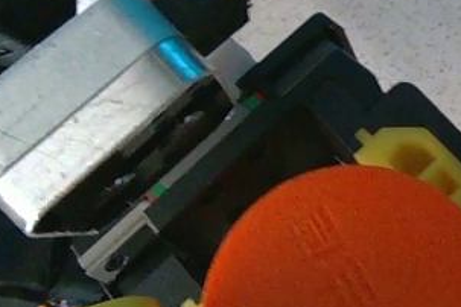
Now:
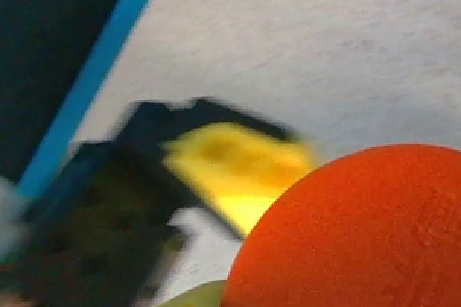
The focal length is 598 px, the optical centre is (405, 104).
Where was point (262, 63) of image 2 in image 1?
out of view
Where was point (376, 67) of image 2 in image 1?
out of view
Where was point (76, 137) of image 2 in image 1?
out of view
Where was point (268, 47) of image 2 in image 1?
out of view
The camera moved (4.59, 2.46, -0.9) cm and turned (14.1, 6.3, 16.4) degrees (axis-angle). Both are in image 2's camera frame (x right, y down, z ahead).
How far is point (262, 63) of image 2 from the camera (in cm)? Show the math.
Match in image 1: out of view, so can't triangulate
Depth: about 52.9 cm
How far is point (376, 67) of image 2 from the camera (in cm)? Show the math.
Match in image 1: out of view, so can't triangulate
Depth: about 45.7 cm
